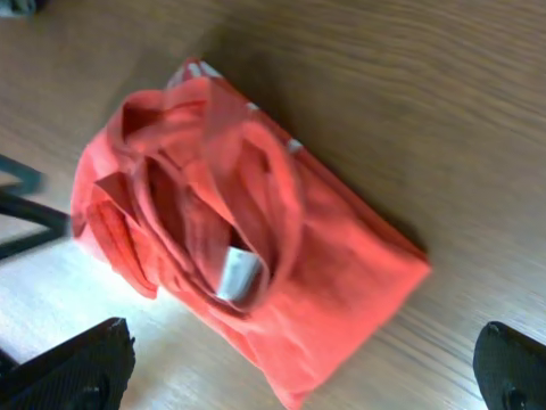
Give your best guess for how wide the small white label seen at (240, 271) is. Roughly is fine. About 2 centimetres
